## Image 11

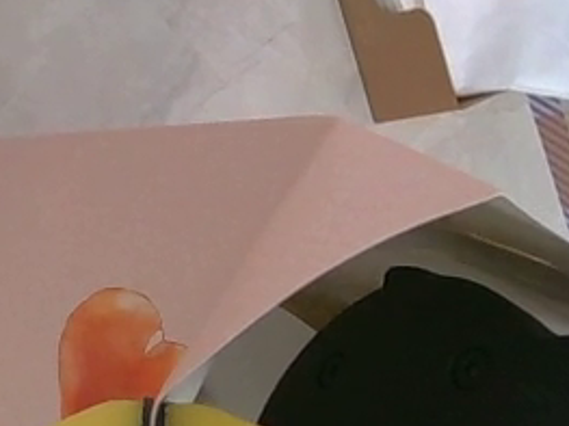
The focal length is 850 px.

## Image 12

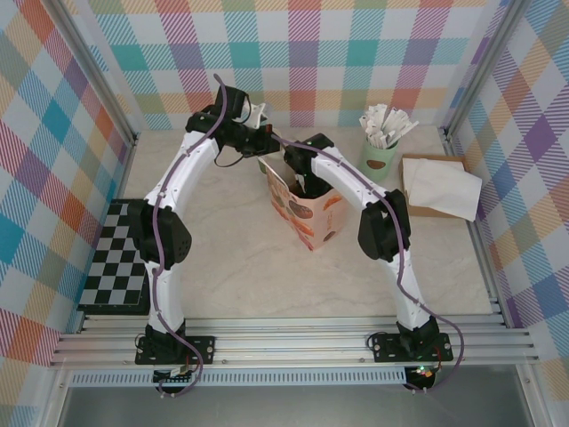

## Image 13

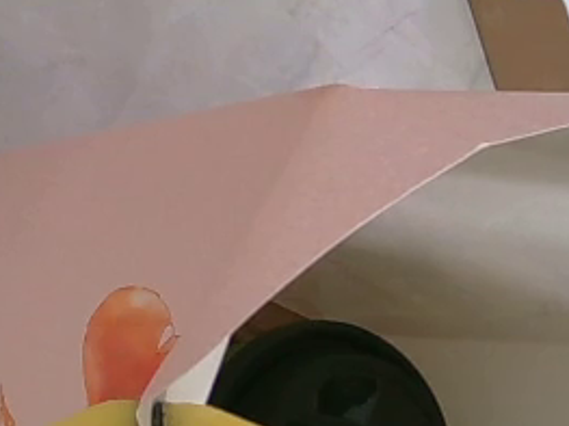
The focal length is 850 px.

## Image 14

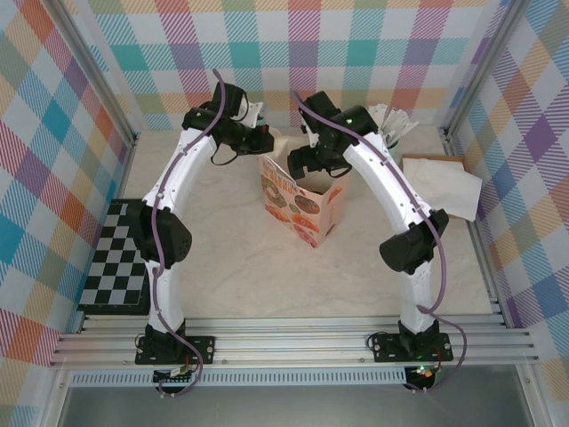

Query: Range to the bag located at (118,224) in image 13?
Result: roughly 138 millimetres
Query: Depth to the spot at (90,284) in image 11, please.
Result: roughly 124 millimetres
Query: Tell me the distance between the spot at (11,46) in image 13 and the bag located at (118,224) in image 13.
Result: roughly 224 millimetres
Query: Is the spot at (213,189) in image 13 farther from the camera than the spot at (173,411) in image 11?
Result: yep
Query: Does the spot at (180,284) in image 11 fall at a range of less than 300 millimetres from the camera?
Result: yep
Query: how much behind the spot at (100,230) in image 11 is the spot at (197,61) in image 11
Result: roughly 301 millimetres
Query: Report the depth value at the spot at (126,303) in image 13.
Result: roughly 124 millimetres
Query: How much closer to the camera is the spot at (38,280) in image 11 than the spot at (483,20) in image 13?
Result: 386 millimetres
